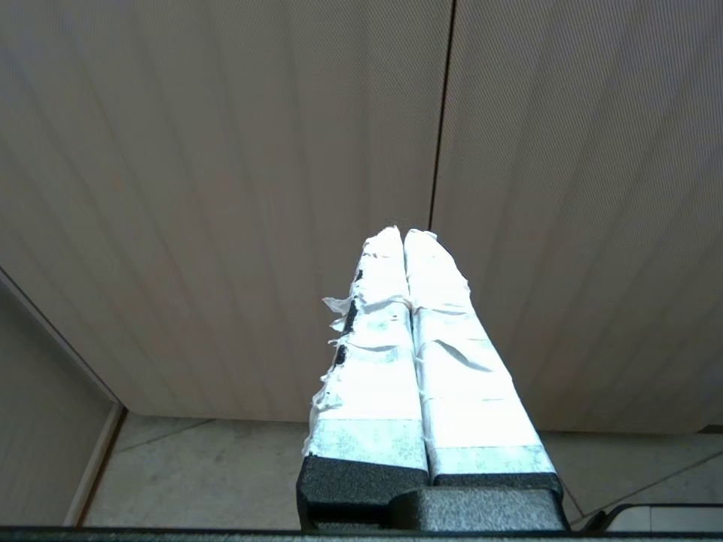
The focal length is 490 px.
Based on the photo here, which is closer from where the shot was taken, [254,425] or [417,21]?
[417,21]

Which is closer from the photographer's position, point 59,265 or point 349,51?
point 349,51

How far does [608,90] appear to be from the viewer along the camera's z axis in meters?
0.31

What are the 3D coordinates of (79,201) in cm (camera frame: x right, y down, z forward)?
(-23.3, -5.8, 40.8)

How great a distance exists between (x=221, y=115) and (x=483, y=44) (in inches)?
6.95

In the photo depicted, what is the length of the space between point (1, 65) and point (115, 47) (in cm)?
8.3

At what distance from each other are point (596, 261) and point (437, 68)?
9.26 inches

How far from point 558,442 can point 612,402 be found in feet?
0.48

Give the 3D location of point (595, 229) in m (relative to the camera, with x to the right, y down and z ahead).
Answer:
(0.192, -0.034, 0.403)

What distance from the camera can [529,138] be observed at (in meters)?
0.34

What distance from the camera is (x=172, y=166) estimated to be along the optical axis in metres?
0.37

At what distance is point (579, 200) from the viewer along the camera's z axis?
1.246 ft

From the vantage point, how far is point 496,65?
0.989ft

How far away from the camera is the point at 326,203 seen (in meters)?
0.39

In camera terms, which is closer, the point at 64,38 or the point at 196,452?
the point at 64,38

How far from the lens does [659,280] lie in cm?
44.8

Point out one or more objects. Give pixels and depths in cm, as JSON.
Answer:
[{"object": "tiled floor", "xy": [218, 474], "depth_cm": 73.4}, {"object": "closed doors", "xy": [180, 189], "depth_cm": 39.1}]

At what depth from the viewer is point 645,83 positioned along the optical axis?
306 millimetres
